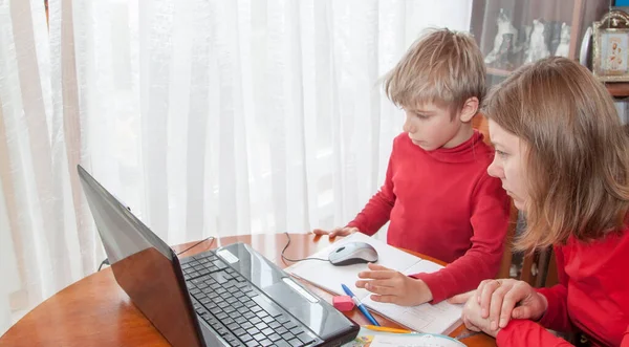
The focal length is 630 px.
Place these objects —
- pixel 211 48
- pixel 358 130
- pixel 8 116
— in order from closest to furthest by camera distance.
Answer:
pixel 8 116, pixel 211 48, pixel 358 130

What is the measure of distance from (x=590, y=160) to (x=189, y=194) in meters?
1.06

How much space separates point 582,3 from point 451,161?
1.13m

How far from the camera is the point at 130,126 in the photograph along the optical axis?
164 centimetres

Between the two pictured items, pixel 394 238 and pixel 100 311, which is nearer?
pixel 100 311

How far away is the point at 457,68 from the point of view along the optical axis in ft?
4.70

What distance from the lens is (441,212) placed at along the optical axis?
1.51 meters

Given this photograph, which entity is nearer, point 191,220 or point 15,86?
point 15,86

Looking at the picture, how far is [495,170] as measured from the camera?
3.88 ft

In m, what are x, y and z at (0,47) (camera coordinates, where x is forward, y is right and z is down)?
(1.35, -0.67, -0.27)

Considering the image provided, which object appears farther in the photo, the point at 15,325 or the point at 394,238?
the point at 394,238

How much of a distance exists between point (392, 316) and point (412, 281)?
0.26ft

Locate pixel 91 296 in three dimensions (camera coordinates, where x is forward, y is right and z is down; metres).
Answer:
(1.15, -0.41, 0.22)

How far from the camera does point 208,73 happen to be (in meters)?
1.67

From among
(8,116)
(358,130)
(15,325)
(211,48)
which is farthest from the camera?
(358,130)

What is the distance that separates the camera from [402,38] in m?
2.21

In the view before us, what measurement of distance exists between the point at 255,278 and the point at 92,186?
0.33 meters

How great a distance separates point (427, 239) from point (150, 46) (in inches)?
32.7

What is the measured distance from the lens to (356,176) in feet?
7.44

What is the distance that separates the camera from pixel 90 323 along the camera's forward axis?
3.51ft

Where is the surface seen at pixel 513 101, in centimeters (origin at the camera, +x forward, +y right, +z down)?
(110, 35, -13)

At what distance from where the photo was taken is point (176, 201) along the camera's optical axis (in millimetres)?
1754

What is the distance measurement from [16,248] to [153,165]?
15.1 inches
